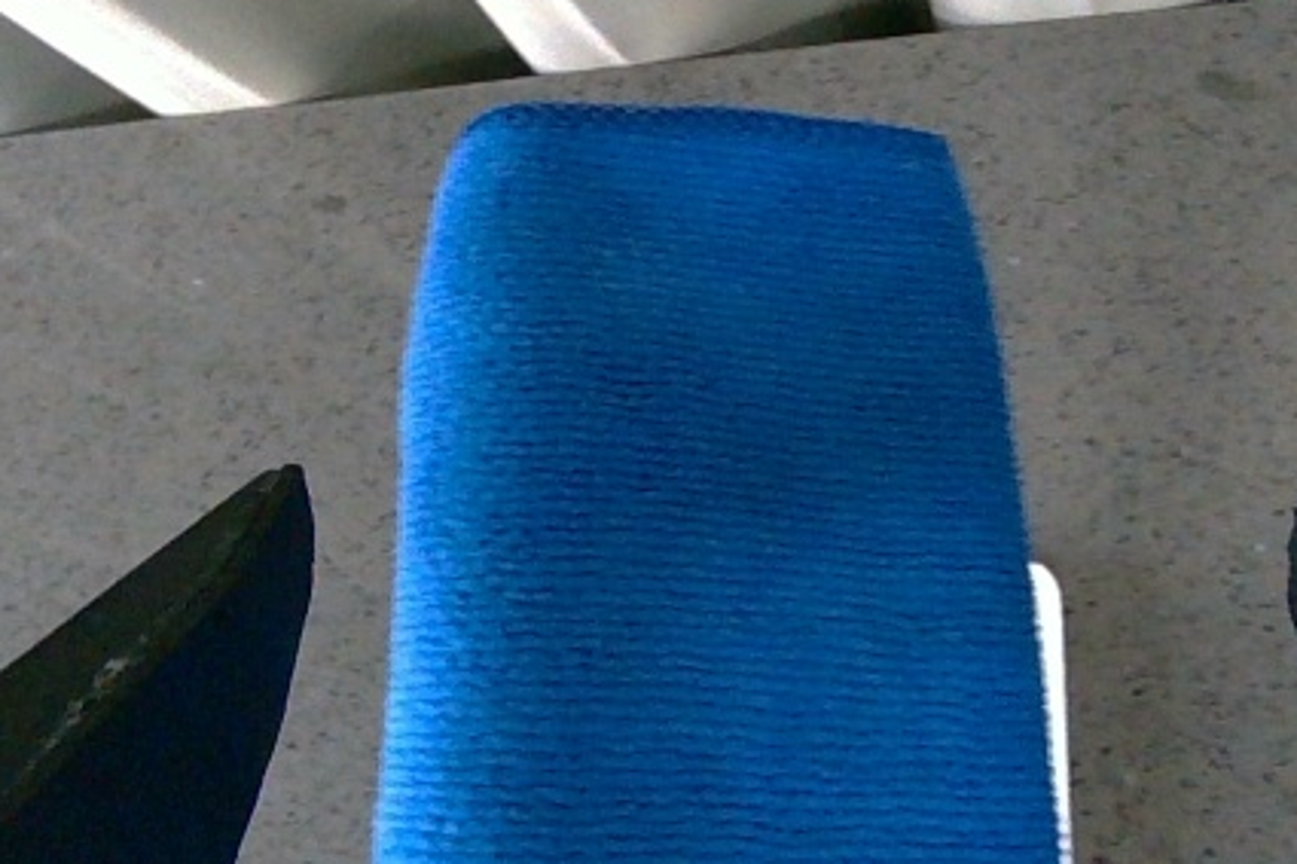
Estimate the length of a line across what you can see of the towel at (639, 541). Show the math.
Real span ≈ 9.0 cm
Endpoints: (398, 541), (1026, 541)
Apparent span = 1026 - 398 = 628 px
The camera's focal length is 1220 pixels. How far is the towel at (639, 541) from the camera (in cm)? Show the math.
Depth = focal length × real span / apparent span = 1220 × 9.0 / 628 = 17.5 cm
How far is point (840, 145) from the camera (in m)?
0.205
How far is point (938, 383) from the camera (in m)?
0.187
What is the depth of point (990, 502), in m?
0.179
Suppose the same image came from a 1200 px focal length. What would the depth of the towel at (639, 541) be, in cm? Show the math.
Depth = focal length × real span / apparent span = 1200 × 9.0 / 628 = 17.2 cm
